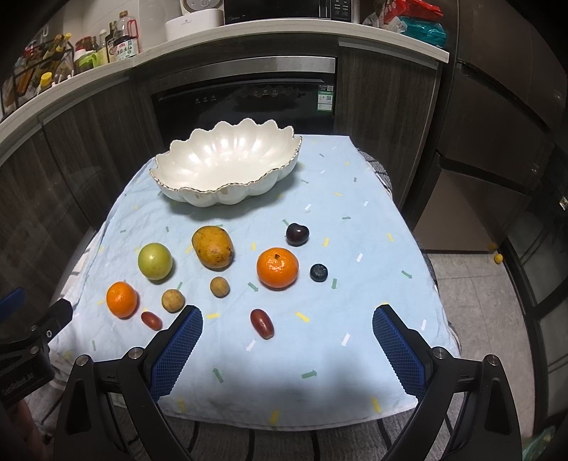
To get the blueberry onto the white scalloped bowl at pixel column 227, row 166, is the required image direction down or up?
up
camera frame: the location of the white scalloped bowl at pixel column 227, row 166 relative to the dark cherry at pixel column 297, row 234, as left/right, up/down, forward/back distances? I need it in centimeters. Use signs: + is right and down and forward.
[-13.6, -14.9, 14.8]
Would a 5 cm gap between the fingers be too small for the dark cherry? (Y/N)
N
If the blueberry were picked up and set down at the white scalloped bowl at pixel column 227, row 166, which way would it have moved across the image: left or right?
left
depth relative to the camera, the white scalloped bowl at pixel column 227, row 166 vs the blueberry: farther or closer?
farther
